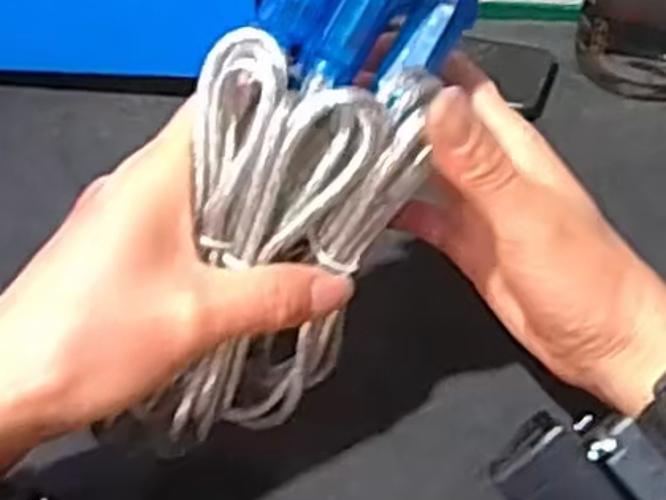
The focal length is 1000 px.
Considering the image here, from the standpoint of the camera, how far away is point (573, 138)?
1.887 ft

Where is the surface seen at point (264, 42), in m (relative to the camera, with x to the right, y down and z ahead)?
(-0.022, -0.068, 0.322)

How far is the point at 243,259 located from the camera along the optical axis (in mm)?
336

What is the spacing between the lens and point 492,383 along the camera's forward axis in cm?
42.9

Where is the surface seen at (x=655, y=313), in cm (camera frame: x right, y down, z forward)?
(10.7, 2.0, 33.5)

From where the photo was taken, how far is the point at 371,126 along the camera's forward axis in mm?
314

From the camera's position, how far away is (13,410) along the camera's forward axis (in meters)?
0.298

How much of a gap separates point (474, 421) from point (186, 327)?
0.479ft

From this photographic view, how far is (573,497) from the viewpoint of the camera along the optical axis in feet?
1.067

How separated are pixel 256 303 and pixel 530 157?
0.109 meters

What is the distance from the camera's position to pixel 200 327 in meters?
0.311

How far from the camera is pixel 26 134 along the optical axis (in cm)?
58.6

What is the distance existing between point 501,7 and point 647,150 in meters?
0.178

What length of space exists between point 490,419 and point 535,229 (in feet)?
0.375

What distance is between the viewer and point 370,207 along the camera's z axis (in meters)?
0.334

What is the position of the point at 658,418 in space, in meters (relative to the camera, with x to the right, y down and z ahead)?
(0.106, 0.053, 0.332)

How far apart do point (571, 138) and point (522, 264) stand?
26.8 centimetres
